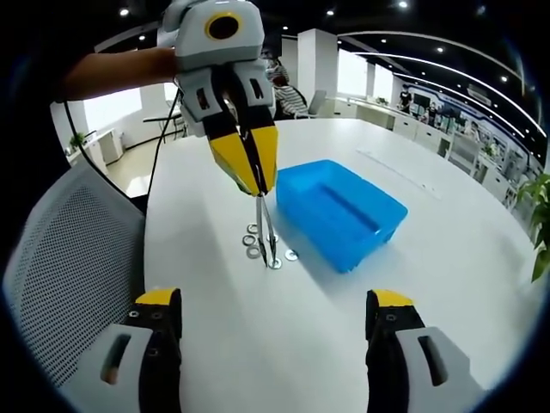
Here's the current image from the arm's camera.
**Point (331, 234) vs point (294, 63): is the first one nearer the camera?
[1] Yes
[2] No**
1

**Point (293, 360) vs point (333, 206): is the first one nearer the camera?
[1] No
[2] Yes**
2

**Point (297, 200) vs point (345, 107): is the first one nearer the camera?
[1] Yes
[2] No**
1

